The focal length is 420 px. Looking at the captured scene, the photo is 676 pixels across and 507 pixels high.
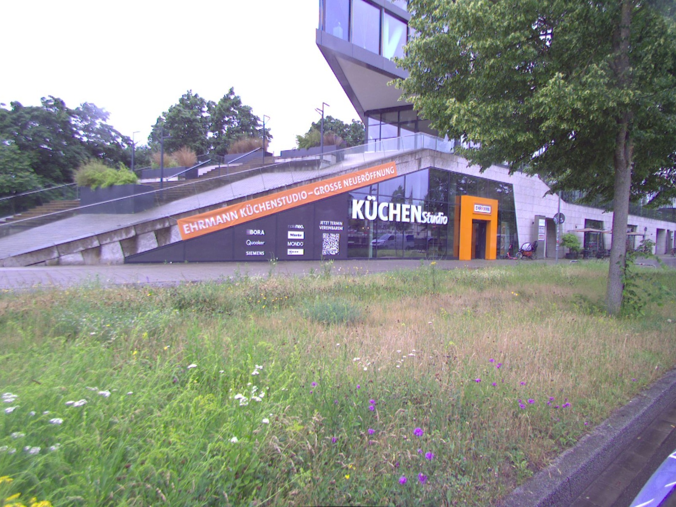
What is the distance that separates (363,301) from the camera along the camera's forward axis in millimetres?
7956

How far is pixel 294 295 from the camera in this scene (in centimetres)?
786

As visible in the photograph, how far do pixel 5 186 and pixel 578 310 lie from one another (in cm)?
3883

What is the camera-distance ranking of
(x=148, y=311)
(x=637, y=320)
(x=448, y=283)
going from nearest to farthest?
(x=148, y=311), (x=637, y=320), (x=448, y=283)

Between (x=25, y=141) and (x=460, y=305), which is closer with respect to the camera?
(x=460, y=305)

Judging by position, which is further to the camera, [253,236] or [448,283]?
[253,236]

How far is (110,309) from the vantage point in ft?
16.4

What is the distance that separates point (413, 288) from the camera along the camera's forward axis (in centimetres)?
969

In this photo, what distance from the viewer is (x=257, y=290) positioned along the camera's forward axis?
807 cm

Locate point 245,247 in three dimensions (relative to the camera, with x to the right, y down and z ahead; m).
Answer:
(-3.93, -0.25, 17.91)

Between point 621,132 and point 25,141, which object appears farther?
point 25,141

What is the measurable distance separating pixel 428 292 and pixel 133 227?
11451 mm

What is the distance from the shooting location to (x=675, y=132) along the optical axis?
8.19 meters

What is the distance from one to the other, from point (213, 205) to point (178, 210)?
1322 mm

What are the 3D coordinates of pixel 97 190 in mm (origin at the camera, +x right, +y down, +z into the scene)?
(-10613, -2670, 18716)

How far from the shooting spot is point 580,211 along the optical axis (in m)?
39.4

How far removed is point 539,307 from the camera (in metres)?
7.92

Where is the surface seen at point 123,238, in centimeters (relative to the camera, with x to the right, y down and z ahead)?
(-766, -50, 1512)

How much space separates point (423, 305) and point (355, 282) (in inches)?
83.5

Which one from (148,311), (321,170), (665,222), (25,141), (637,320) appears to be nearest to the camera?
(148,311)

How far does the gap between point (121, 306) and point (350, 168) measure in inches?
639

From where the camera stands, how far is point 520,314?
671cm

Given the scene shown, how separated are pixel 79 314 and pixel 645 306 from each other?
9.18 metres
